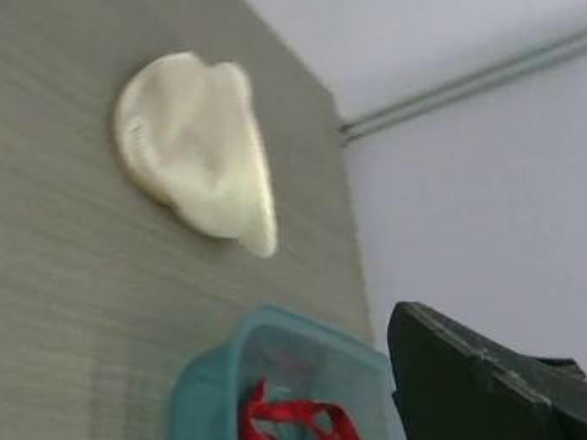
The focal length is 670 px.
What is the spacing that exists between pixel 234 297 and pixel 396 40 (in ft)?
1.70

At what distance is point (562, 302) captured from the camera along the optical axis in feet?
2.89

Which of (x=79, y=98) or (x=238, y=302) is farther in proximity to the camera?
(x=238, y=302)

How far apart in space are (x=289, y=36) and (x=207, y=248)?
441 mm

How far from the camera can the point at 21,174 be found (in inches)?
15.74

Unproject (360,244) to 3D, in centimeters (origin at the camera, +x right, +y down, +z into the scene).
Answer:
(8.8, 3.4, 92.6)

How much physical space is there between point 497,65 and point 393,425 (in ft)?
1.82

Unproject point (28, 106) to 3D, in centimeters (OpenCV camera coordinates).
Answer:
(-17.4, -7.5, 42.3)

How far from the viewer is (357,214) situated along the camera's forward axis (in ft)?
3.15

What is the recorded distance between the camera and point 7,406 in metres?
0.34

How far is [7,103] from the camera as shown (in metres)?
0.41

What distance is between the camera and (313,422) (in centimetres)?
62.6

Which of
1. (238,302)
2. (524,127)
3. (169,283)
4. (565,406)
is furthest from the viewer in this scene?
(524,127)

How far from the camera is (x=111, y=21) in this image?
21.40 inches

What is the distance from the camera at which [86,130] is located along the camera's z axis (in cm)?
47.1

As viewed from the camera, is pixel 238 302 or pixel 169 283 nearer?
pixel 169 283

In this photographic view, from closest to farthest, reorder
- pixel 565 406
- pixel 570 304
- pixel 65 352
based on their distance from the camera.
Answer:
pixel 565 406 < pixel 65 352 < pixel 570 304

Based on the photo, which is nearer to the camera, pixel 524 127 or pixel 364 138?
pixel 524 127

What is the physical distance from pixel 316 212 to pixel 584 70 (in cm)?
44.5

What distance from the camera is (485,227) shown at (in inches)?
37.97

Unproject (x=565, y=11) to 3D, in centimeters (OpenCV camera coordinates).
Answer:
(35.8, -27.8, 94.3)

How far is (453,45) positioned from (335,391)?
54.6 centimetres

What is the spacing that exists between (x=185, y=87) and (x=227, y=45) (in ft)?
0.70
